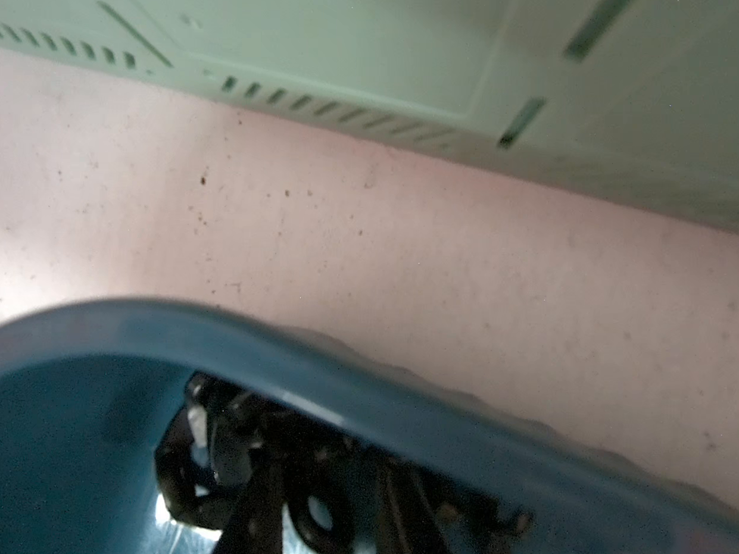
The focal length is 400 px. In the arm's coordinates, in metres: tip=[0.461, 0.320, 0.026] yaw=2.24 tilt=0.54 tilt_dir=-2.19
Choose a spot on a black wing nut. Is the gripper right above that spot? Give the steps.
Black wing nut: at (322, 516)
Going straight down, the gripper lands at: (344, 474)
Offset right in the picture ≈ -0.006 m
Offset up in the picture ≈ -0.011 m
Picture right, in the arm's axes = (cos(yaw), sin(yaw)) = (cos(2.24), sin(2.24)) = (-0.620, 0.784)
Picture up, in the arm's axes = (-sin(yaw), cos(yaw)) = (-0.784, -0.620)
Move = offset right × picture right + offset up × picture up = -0.006 × (-0.620, 0.784) + (-0.011) × (-0.784, -0.620) = (0.012, 0.002) m
Goal = tip + move = (0.461, 0.320) + (0.012, 0.002) = (0.473, 0.322) m
Distance to move = √(0.012² + 0.002²) = 0.012 m
Lined up (within 0.02 m)? 0.012 < 0.02, so yes
